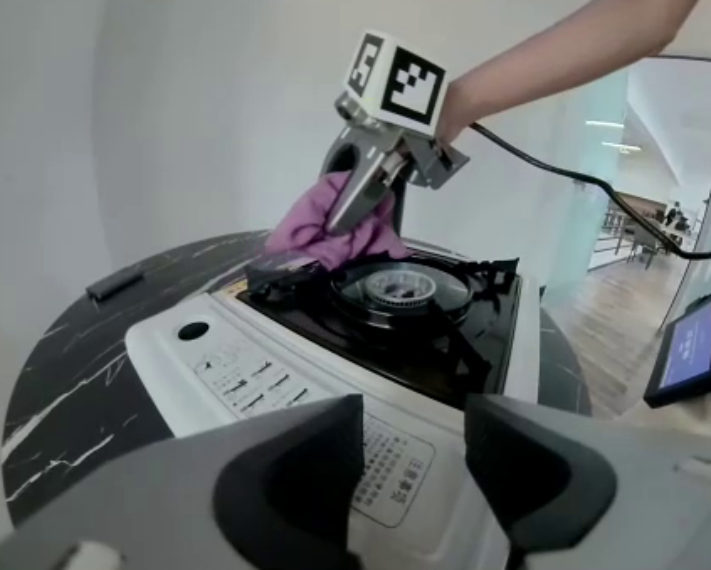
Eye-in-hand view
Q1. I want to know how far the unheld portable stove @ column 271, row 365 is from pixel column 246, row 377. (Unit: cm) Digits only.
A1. 1.6

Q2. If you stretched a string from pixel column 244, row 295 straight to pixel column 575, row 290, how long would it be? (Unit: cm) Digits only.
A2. 273.0

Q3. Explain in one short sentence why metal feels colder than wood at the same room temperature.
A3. Metal conducts heat away from your skin faster than wood does.

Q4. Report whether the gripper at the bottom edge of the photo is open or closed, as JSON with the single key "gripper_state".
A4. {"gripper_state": "open"}

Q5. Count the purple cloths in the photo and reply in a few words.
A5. One purple cloth

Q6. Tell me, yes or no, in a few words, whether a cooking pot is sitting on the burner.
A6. No, there is no pot.

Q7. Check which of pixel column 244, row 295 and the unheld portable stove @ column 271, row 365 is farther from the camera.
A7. pixel column 244, row 295

